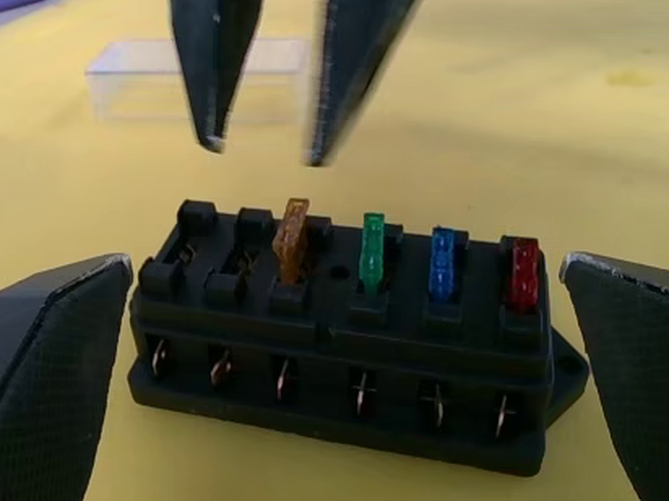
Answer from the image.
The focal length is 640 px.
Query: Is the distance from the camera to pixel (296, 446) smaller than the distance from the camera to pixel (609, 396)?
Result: No.
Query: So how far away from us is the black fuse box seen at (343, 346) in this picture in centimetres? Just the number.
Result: 13.8
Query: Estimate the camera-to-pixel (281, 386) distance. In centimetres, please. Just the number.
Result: 14.4
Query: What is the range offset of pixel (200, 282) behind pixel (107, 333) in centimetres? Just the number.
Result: 5.7
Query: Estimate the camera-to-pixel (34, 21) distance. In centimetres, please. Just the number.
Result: 37.7
